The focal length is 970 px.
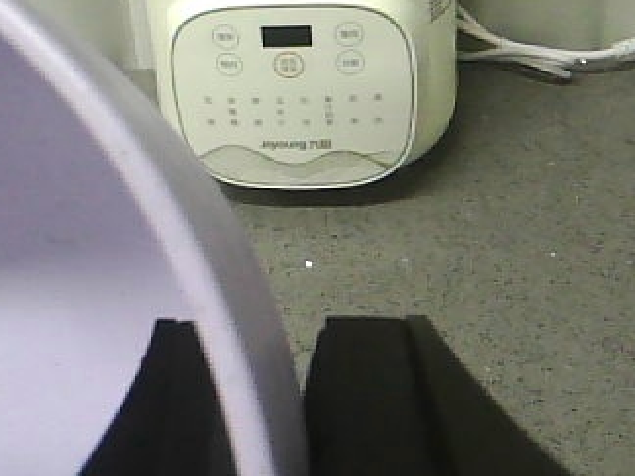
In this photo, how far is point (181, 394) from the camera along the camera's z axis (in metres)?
0.097

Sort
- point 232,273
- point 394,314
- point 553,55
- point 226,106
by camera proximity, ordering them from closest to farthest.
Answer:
point 232,273 < point 394,314 < point 226,106 < point 553,55

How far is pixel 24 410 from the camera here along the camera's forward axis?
6.41 inches

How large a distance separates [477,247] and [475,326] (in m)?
0.066

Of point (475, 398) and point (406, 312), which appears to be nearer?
point (475, 398)

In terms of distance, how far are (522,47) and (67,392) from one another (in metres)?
0.641

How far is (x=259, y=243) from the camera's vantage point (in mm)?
626

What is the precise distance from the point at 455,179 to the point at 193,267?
58.8 cm

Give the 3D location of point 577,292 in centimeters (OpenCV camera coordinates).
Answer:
(15.0, 3.1, 57.5)

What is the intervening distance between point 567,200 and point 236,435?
1.916 ft

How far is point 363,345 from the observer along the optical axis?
11.3cm

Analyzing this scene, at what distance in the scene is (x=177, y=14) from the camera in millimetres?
568

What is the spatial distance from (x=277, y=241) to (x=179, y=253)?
21.22 inches

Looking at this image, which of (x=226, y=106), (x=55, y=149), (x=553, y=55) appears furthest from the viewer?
(x=553, y=55)

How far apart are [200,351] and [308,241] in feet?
1.714

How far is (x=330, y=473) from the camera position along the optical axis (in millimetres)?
89

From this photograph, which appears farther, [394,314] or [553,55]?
[553,55]

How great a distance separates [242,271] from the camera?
3.72 inches

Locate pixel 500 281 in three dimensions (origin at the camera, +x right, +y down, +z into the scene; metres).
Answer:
(0.109, 0.025, 0.586)

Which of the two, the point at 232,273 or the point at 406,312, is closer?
the point at 232,273

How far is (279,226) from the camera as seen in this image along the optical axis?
0.638 m

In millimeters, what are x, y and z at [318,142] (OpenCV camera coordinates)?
(1, -60, 608)

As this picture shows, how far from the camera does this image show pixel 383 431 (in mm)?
98
